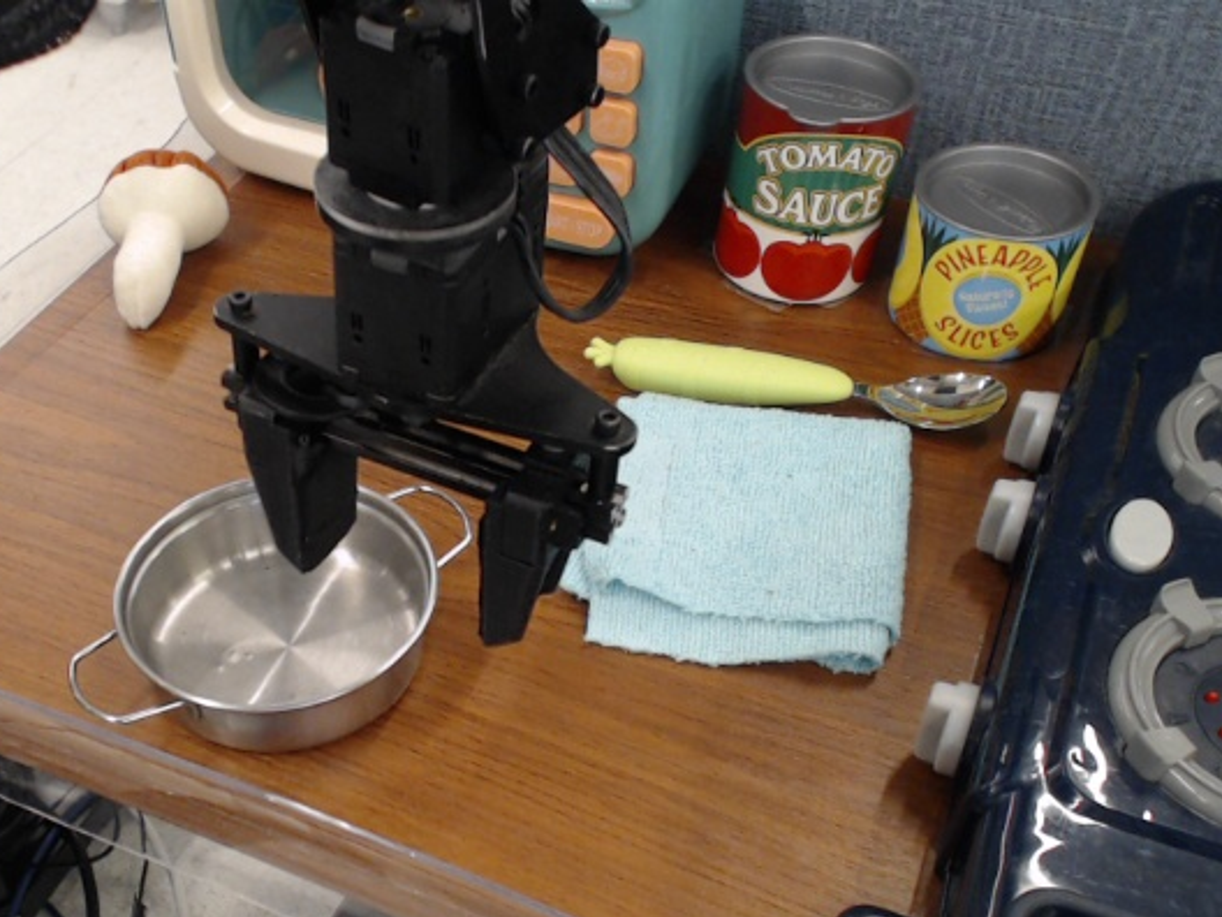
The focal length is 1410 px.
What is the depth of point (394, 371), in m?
0.296
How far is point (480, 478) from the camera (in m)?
0.314
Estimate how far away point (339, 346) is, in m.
0.300
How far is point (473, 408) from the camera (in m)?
0.298
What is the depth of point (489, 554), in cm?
31.4
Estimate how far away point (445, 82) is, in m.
0.245
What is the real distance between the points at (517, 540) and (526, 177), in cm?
7.7
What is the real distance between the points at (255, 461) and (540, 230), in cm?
8.6
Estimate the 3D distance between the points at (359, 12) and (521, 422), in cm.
8.7
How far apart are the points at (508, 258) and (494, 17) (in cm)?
6.8
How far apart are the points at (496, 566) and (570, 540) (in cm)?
2.6
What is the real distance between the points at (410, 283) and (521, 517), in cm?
5.6
